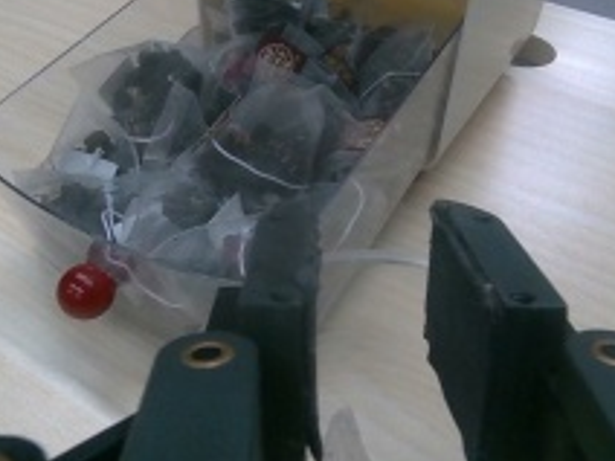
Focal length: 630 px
[INFO] d(the surface at x=285, y=404, the surface at x=201, y=395): 1.8 cm
[INFO] depth excess of the surface at x=474, y=65 over the surface at x=201, y=395: 19.9 cm
[INFO] point-to-point distance the surface at x=192, y=56–the surface at x=349, y=279: 10.5 cm
[INFO] d(the surface at x=451, y=71, the surface at x=474, y=65): 3.2 cm
[INFO] the surface at x=416, y=294 depth (from camera): 24.3 cm
[INFO] the surface at x=192, y=56 range from camera: 24.2 cm
[INFO] the surface at x=349, y=279 camera depth: 23.5 cm
